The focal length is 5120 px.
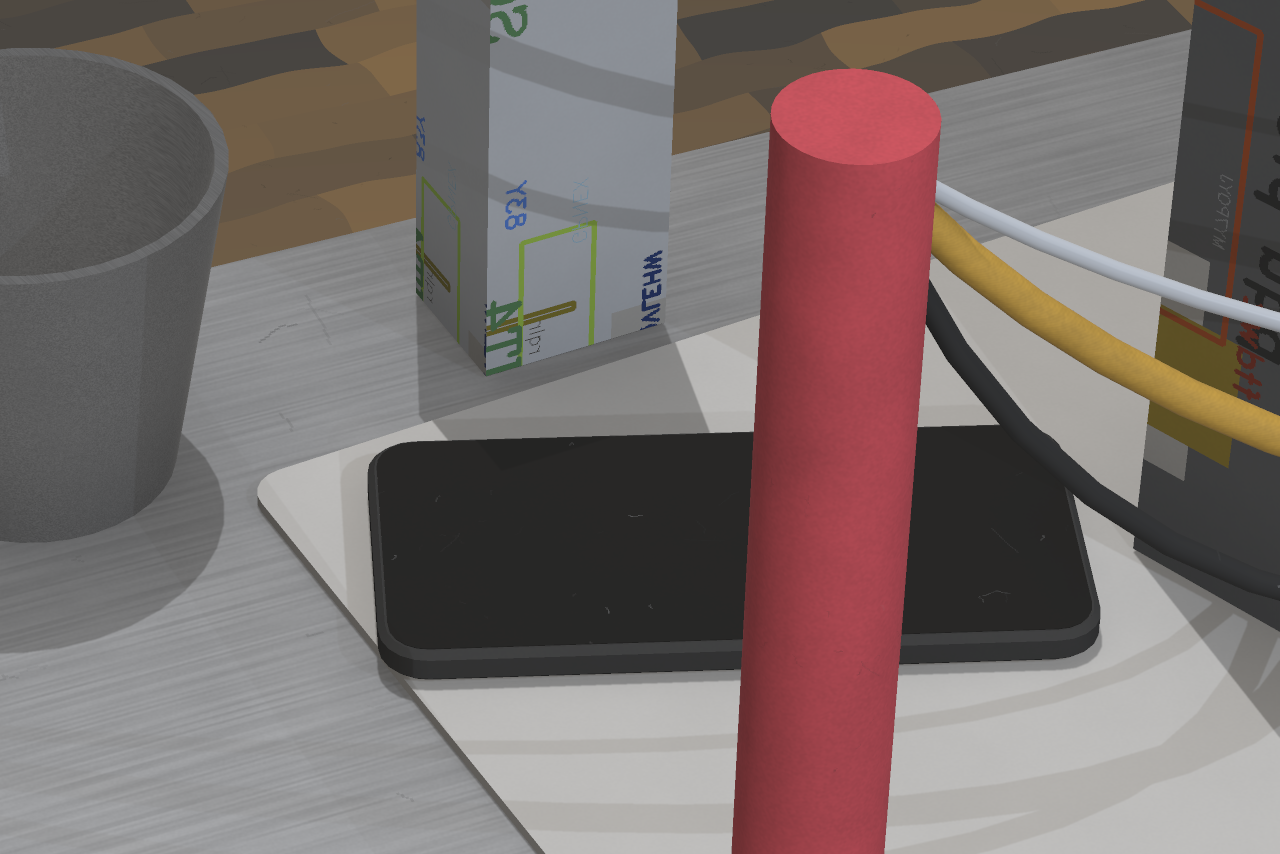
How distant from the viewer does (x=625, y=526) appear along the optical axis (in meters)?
1.12

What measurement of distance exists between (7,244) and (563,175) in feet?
0.41

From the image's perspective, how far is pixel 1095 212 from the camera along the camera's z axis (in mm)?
1235

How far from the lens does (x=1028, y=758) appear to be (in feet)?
3.53

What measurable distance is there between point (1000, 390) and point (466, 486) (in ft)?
1.04

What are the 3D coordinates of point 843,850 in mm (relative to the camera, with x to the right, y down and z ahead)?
(35, 72, 869)

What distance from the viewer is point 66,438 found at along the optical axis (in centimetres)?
110.5

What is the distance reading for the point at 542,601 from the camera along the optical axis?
1.10 meters

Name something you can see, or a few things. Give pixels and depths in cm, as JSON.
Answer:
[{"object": "phone", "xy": [673, 554], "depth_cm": 111.4}]

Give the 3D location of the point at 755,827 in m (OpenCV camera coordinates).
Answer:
(0.020, 0.068, 0.870)

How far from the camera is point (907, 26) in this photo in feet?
9.84

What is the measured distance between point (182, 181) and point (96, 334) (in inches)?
2.31

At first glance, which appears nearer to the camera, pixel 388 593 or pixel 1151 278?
pixel 1151 278

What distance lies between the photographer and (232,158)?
9.426 feet

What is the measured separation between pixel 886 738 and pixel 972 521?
26.9 centimetres

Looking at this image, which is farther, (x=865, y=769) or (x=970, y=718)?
(x=970, y=718)

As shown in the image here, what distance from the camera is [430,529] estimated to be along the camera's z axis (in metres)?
1.12

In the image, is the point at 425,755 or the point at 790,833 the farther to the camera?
the point at 425,755
